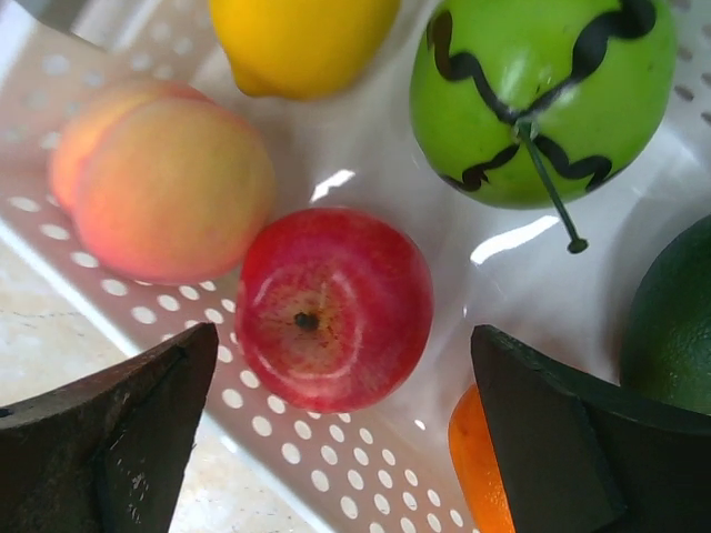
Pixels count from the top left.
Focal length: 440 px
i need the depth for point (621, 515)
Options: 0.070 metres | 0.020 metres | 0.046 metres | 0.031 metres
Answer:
0.070 metres
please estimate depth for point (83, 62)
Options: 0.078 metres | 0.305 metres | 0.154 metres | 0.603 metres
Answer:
0.154 metres
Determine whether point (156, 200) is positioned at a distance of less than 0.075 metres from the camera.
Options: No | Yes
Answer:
No
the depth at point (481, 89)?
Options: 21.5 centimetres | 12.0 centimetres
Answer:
12.0 centimetres
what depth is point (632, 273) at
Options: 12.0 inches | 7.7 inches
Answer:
7.7 inches
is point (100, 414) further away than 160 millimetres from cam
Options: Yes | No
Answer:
No
